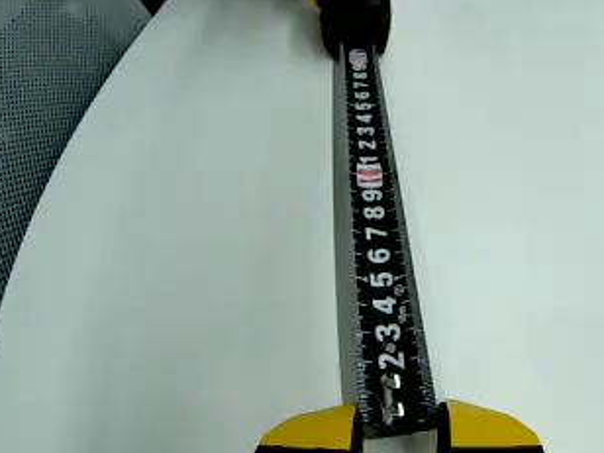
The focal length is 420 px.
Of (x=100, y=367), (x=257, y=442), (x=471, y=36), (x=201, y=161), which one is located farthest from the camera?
(x=471, y=36)

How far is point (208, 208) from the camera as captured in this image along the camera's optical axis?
19.3 cm

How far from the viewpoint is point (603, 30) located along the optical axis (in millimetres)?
261

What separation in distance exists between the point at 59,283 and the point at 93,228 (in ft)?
0.113

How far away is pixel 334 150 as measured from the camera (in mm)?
204

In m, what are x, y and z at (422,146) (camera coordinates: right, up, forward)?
(0.060, 0.040, 0.199)

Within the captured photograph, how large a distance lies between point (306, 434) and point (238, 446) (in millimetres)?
51

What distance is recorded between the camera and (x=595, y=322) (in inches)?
4.89

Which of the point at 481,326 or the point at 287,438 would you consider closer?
the point at 287,438

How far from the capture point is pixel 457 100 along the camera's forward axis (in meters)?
0.219

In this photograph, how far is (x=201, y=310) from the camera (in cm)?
15.9

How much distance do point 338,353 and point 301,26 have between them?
0.856ft

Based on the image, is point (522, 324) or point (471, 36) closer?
point (522, 324)

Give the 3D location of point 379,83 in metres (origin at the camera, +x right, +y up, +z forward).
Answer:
(0.041, 0.080, 0.220)

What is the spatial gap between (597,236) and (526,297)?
0.049 metres

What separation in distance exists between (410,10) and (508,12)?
87 mm

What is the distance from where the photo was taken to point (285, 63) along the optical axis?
10.59 inches

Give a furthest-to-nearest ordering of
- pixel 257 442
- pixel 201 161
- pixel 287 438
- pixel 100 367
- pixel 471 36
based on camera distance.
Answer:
pixel 471 36 → pixel 201 161 → pixel 100 367 → pixel 257 442 → pixel 287 438

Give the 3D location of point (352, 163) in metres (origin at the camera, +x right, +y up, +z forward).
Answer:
(0.022, 0.028, 0.184)

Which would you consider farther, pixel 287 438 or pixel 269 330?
pixel 269 330

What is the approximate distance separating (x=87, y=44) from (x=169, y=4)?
0.114 metres

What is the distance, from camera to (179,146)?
8.95 inches

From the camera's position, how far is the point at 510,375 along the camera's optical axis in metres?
0.122
